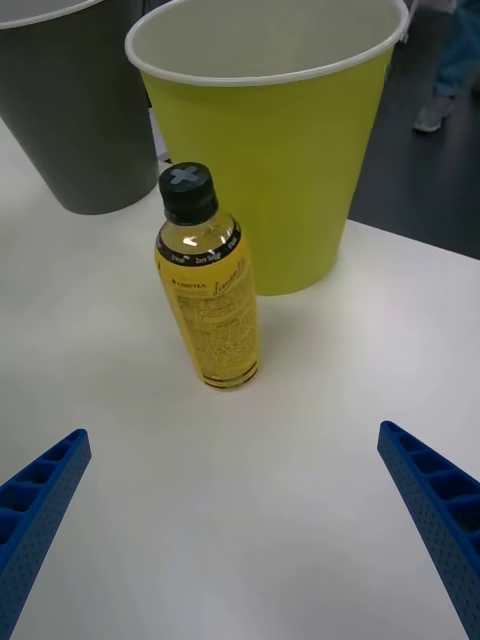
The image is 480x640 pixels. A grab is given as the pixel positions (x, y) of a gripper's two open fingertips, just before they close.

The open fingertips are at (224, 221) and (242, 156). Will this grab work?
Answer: No

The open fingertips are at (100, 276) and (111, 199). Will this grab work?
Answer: No

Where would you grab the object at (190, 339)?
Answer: [[144, 218], [246, 208]]

